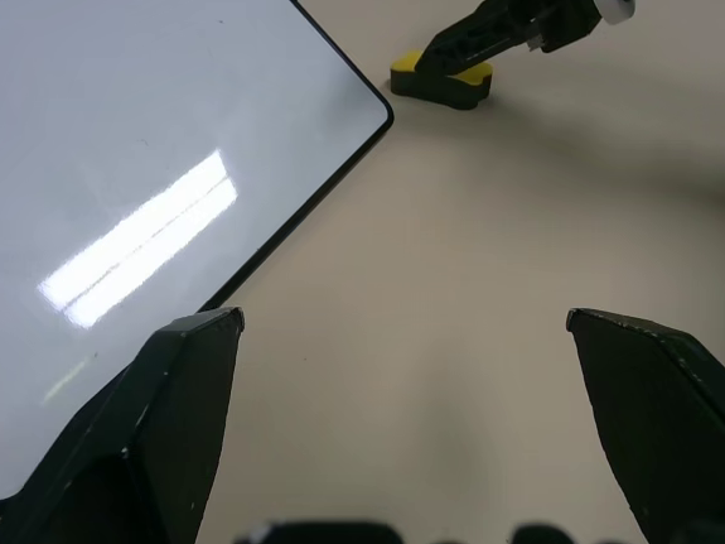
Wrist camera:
Please tell me the depth of the spot at (368,118) as seen from the camera.
Options: 0.188 metres | 0.300 metres
Answer:
0.300 metres
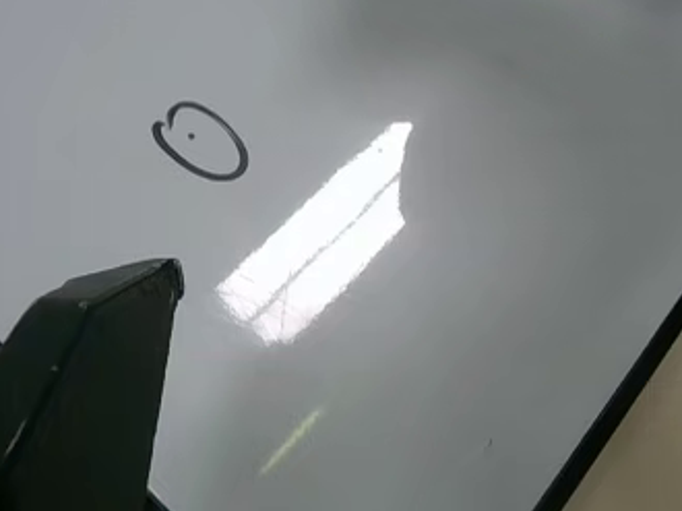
Please tell me the depth of the spot at (430,234) as seen from the camera.
Options: 0.127 metres | 0.182 metres
Answer:
0.182 metres
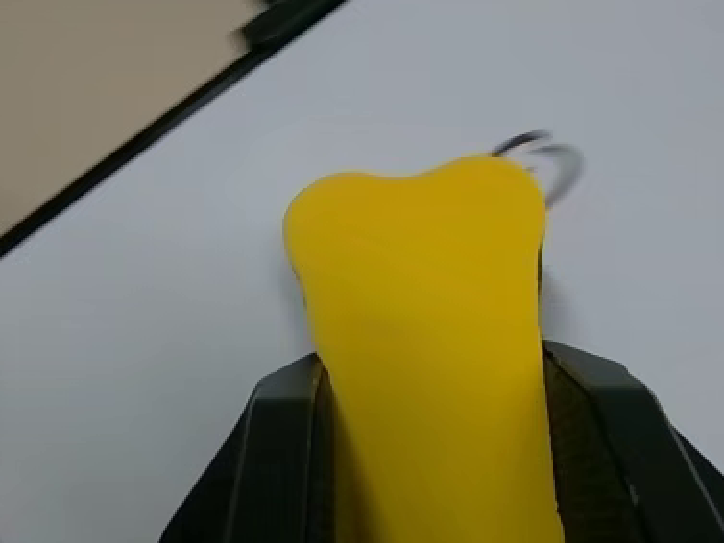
Please tell me the depth of the spot at (227,98) as seen from the camera.
Options: 0.155 metres | 0.323 metres
Answer:
0.155 metres
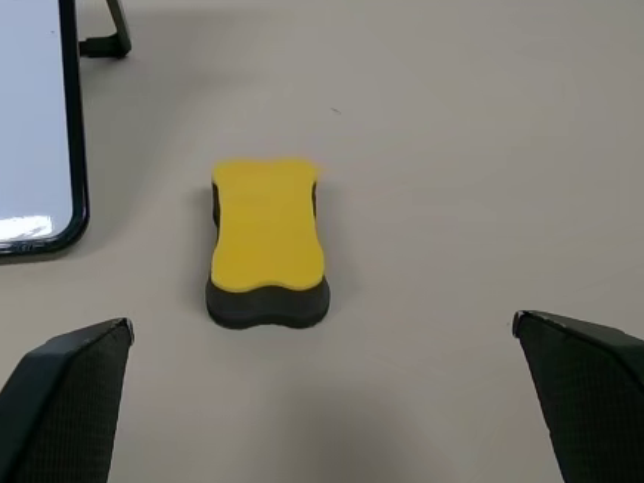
Please tell me the depth of the spot at (380,467) as seen from the camera.
Options: 0.298 metres | 0.141 metres
Answer:
0.141 metres
